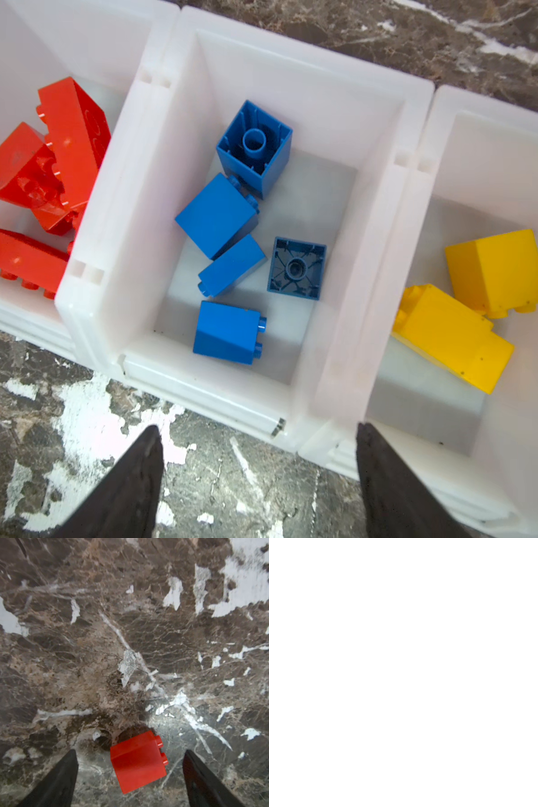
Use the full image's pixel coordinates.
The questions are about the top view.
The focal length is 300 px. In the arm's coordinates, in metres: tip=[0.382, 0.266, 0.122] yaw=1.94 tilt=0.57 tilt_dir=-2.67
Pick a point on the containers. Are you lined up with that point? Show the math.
Containers: at (294, 79)
Going straight down, the gripper lands at: (265, 367)
Offset right in the image: about 0.018 m
Offset up in the image: about 0.140 m
Image right, in the arm's axes = (cos(yaw), sin(yaw)) = (cos(1.94), sin(1.94)) = (-0.361, 0.933)
Image up, in the arm's axes = (-sin(yaw), cos(yaw)) = (-0.933, -0.361)
Move = offset right * image right + offset up * image up = 0.018 * (-0.361, 0.933) + 0.140 * (-0.933, -0.361) = (-0.137, -0.034) m
New position = tip + move = (0.382, 0.266) + (-0.137, -0.034) = (0.245, 0.232) m
Length of the move = sqrt((-0.137)^2 + (-0.034)^2) = 0.141 m
Lined up (within 0.02 m)? 0.141 >= 0.02, so no
